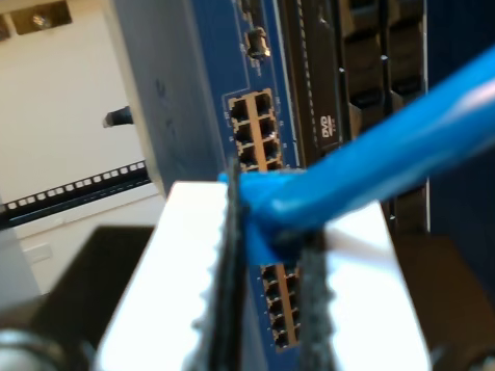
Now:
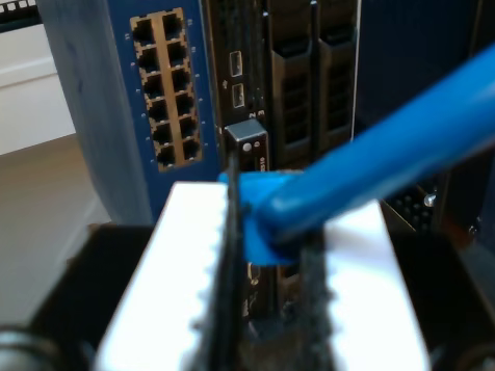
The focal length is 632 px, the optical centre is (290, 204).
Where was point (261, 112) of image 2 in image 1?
hidden
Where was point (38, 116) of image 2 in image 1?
hidden
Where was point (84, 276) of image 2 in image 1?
on the gripper
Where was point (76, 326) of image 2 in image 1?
on the gripper
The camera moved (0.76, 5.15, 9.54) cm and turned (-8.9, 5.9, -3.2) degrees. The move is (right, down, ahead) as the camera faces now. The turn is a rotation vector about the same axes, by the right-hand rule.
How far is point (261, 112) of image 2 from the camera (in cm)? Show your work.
Same point in image 1: hidden, so can't triangulate
Estimated depth ~ 35.5 cm
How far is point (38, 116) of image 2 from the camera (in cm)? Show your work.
Same point in image 1: hidden, so can't triangulate
Estimated depth ~ 225.0 cm
